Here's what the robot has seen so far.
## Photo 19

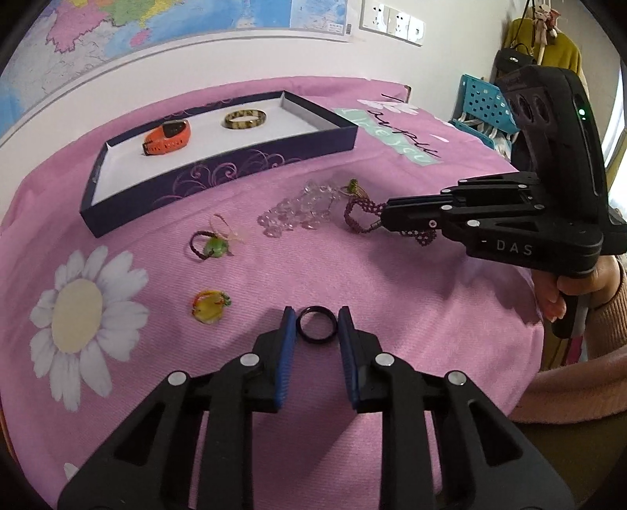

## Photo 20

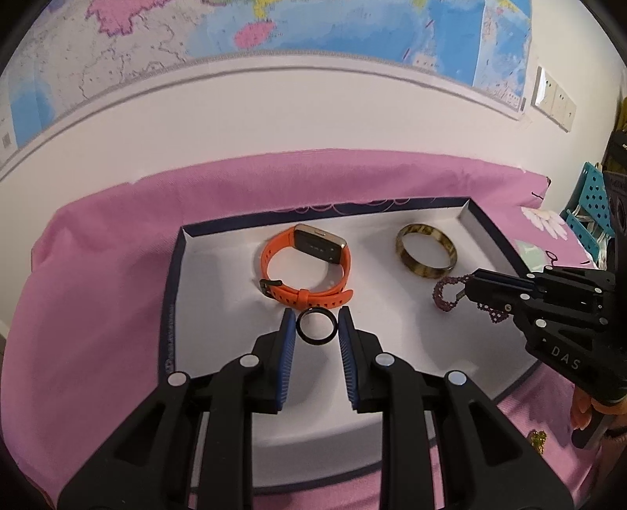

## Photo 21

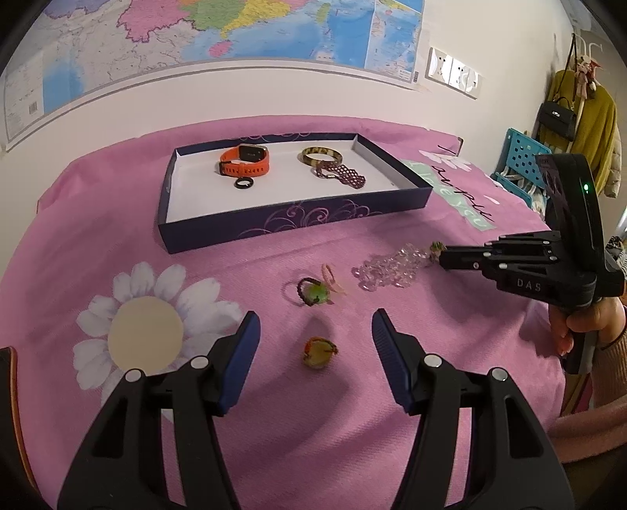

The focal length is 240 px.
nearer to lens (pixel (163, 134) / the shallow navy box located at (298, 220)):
the shallow navy box located at (298, 220)
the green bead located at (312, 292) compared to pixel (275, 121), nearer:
the green bead located at (312, 292)
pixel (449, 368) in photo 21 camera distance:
68 millimetres
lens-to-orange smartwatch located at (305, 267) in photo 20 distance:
193 millimetres
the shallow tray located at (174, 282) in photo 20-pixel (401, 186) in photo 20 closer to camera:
the shallow tray located at (174, 282) in photo 20
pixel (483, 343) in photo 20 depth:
150 millimetres
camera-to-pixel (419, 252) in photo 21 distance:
223 millimetres
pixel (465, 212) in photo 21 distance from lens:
303 millimetres
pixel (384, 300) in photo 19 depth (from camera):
143 millimetres
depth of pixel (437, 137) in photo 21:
547 millimetres
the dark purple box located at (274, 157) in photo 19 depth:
220 millimetres
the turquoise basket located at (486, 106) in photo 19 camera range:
640 millimetres
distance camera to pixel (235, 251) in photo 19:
158 millimetres
